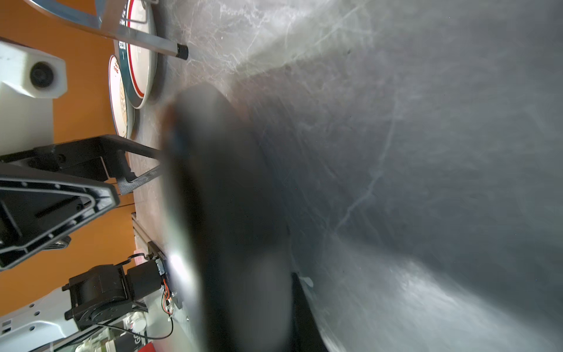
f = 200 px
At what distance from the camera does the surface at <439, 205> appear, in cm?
~9.6 centimetres
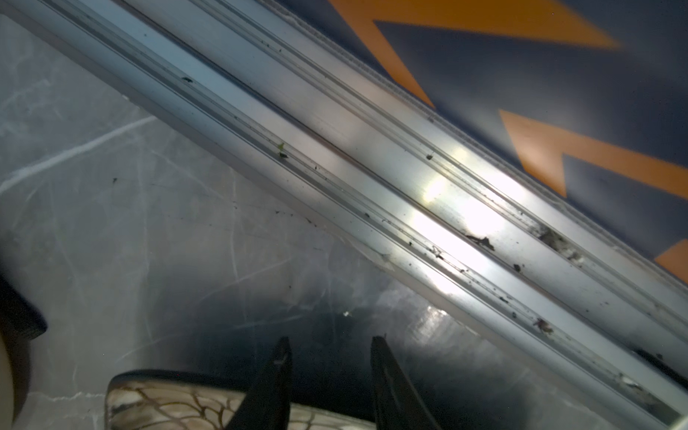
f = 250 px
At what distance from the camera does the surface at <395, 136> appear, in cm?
~12.8 centimetres
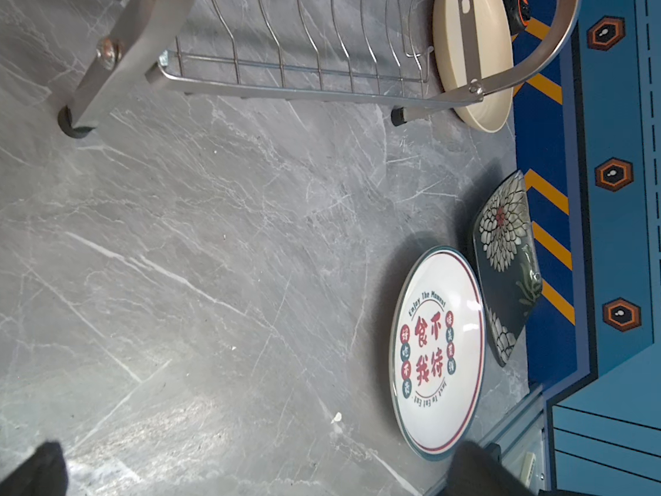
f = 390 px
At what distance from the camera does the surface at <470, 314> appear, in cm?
~50.8 centimetres
